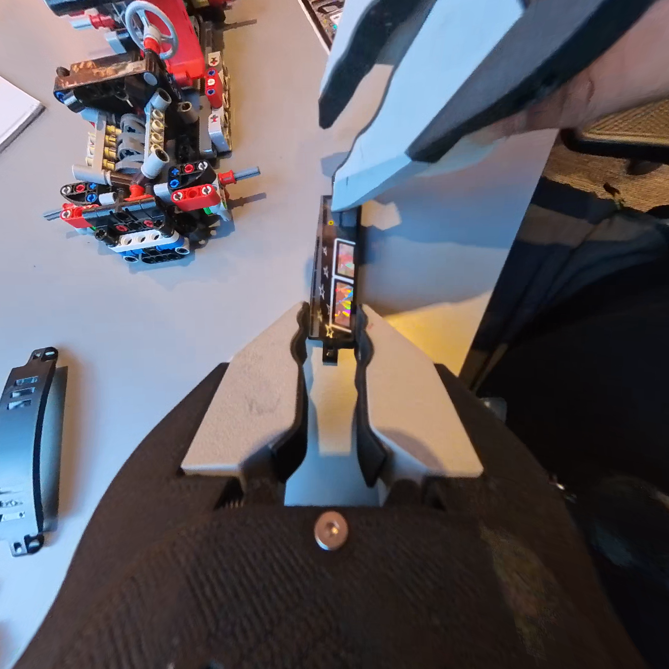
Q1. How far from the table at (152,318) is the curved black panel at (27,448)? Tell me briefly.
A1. Roughly 8.3 cm.

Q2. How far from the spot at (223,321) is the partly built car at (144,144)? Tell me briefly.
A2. Roughly 10.2 cm.

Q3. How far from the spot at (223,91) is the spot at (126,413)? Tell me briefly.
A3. Roughly 21.5 cm.

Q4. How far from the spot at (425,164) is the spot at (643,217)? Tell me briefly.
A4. Roughly 23.2 cm.

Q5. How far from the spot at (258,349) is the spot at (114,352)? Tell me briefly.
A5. Roughly 11.8 cm.

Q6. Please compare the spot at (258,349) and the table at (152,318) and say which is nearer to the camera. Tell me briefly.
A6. The spot at (258,349) is nearer the lens.

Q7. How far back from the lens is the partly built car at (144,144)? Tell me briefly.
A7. It's 15.0 cm away.

